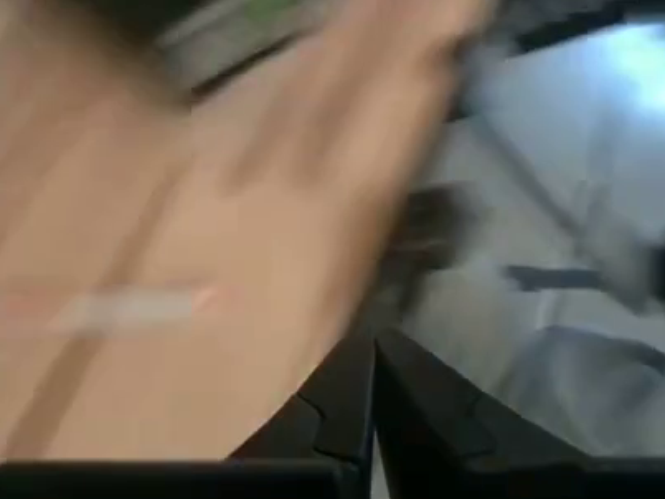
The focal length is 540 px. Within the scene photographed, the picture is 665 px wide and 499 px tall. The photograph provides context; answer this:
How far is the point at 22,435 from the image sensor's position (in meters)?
0.234

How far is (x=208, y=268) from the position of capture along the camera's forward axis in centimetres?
28.9

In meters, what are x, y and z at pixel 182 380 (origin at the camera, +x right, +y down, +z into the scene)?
(-0.079, 0.069, 0.279)

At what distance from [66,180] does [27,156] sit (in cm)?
1.9

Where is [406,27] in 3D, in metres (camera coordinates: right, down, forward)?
(0.053, -0.159, 0.382)

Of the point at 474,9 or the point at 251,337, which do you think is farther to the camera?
the point at 474,9

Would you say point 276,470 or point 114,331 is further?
point 114,331

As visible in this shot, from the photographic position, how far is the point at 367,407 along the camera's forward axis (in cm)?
7.1

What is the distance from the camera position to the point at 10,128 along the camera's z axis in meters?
0.231

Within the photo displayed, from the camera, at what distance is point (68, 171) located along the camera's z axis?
0.246 m

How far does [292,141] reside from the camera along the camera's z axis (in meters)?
0.323

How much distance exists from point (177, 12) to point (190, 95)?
0.141 ft

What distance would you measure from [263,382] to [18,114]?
0.185m

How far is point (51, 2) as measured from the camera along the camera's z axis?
0.241 metres

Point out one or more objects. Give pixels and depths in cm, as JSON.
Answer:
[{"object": "wrapped toothbrush", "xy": [12, 314], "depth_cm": 23.2}]

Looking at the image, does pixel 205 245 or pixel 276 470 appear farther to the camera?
pixel 205 245

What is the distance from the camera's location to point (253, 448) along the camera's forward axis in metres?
0.061

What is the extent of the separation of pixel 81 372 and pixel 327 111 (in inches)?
8.10
